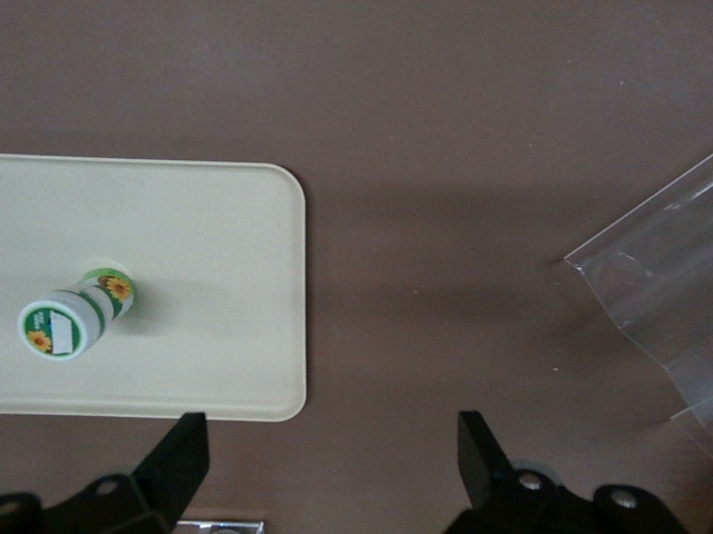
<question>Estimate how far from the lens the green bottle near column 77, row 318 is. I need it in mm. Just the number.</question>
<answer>332</answer>
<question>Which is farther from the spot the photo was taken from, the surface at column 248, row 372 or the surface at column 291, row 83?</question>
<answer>surface at column 248, row 372</answer>
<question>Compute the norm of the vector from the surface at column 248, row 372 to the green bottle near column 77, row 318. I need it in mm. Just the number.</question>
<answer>168</answer>
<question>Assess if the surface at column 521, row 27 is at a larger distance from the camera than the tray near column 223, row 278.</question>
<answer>nope</answer>
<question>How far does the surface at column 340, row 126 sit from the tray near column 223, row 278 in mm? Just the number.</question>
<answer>180</answer>
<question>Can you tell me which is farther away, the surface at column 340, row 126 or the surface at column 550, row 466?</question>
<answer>surface at column 550, row 466</answer>
